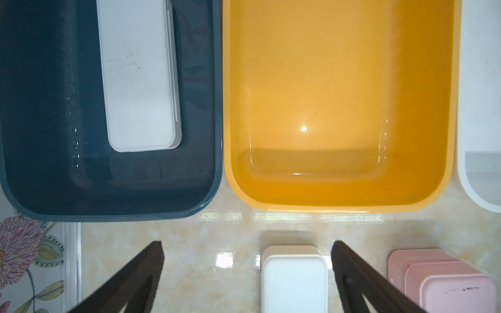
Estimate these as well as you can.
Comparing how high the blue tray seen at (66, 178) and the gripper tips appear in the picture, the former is higher.
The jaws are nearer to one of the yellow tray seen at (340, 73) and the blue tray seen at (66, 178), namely the yellow tray.
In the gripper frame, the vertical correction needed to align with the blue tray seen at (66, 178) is 5.4 cm down.
